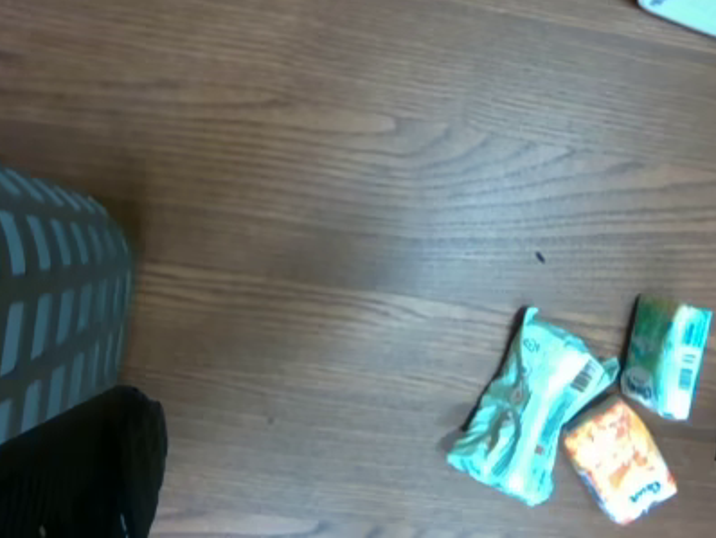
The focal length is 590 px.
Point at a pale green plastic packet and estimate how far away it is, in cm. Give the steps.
Location: (551, 378)
Endpoints: (491, 486), (575, 337)
Apparent size = √((575 − 491)² + (486 − 337)²) = 171 px
True size ≈ 11.4 cm
Distance = focal length × true size ÷ apparent size = 590 × 11.4 ÷ 171 = 39.3 cm
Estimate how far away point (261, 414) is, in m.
0.399
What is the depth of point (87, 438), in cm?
8.0
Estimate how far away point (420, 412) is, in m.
0.413
